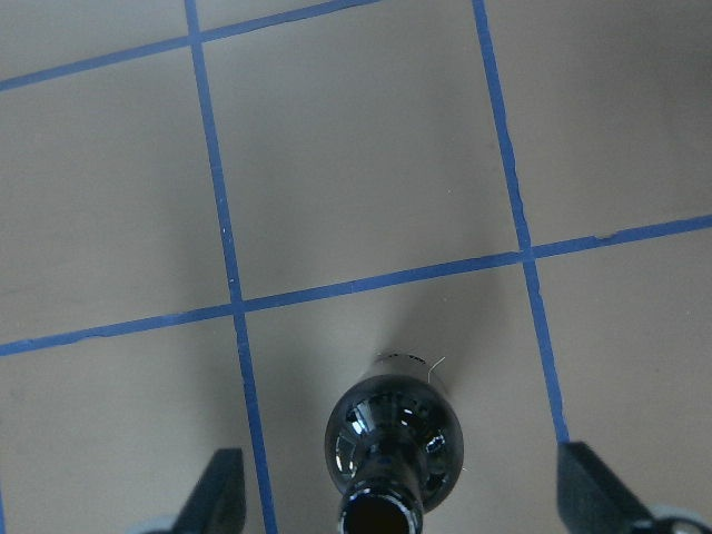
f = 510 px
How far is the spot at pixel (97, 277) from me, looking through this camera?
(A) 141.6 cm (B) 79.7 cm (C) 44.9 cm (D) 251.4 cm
(C) 44.9 cm
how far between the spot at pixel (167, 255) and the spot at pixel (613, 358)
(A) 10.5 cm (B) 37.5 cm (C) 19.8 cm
(B) 37.5 cm
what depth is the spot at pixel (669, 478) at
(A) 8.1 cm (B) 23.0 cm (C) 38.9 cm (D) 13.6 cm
(C) 38.9 cm
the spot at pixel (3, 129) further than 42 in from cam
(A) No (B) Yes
(A) No
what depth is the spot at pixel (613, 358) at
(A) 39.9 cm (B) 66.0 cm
(A) 39.9 cm
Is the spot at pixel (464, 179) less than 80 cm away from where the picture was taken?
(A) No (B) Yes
(B) Yes
